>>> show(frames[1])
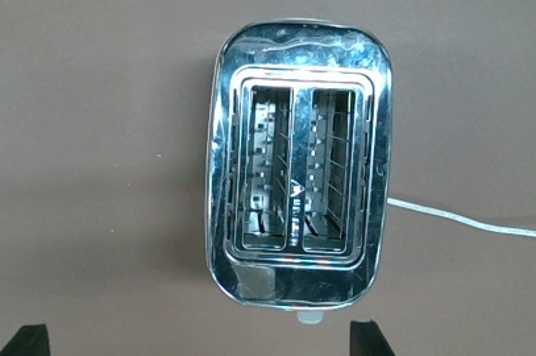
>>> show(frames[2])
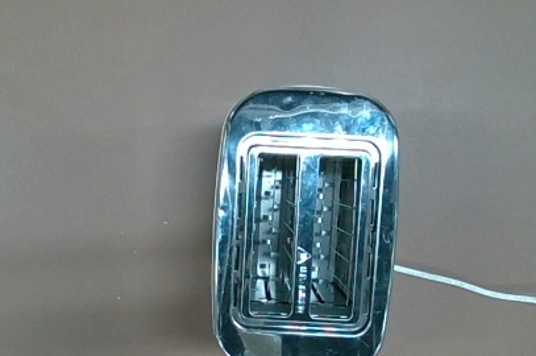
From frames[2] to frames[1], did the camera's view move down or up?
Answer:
down
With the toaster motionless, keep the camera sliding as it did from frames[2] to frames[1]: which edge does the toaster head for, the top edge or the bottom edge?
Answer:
the top edge
